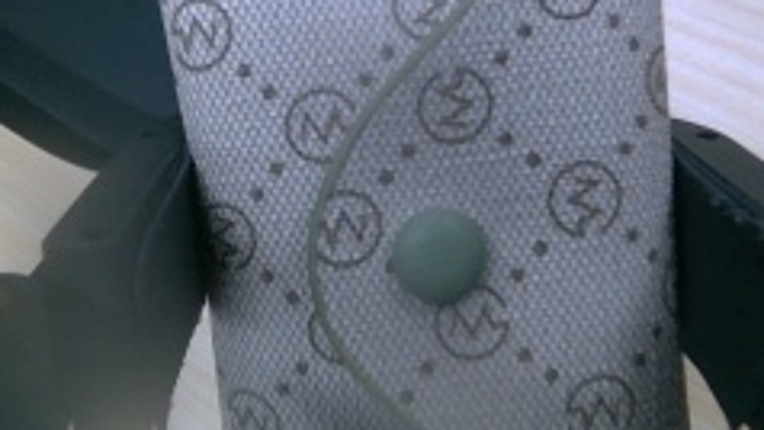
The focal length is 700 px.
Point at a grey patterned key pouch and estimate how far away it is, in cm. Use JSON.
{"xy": [431, 216], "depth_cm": 7.6}
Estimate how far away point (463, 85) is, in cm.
7.4
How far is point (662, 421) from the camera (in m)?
0.08
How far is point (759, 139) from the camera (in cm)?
19.1
